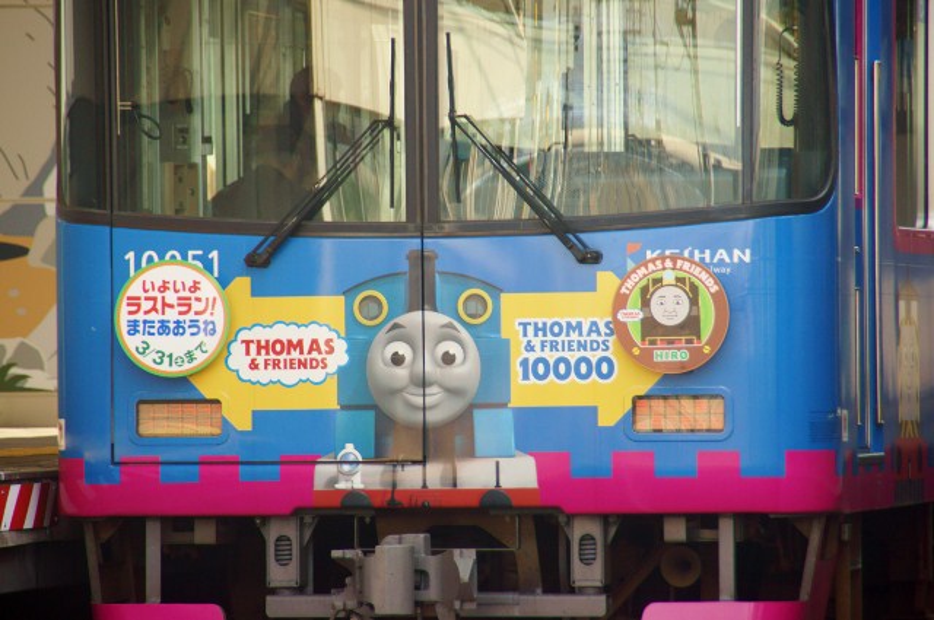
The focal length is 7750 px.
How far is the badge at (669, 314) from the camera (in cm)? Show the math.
Edge pixels: (669, 254), (669, 374)
Real size ≈ 40.4 cm
Size in pixels = 374 - 254 = 120 px
Depth = focal length · real size / size in pixels = 7750 · 40.4 / 120 = 2609.2 cm
